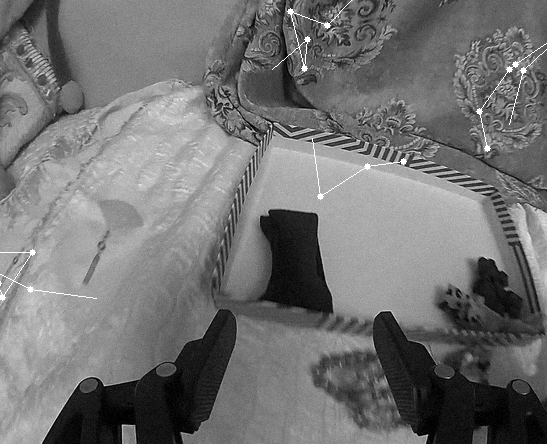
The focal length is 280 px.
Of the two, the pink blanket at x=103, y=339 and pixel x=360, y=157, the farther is pixel x=360, y=157.
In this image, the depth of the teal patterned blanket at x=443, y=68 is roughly 32.4 cm.
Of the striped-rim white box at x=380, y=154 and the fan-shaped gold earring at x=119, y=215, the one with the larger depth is the striped-rim white box.
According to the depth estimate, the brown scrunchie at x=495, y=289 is 21.6 cm from the camera.
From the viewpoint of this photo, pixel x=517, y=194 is 33.5 cm away.
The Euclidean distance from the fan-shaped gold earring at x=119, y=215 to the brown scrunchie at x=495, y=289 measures 40.8 cm.
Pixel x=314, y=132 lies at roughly 32.8 cm from the camera.
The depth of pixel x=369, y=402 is 16.1 cm.
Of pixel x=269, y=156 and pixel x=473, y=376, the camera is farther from pixel x=269, y=156.
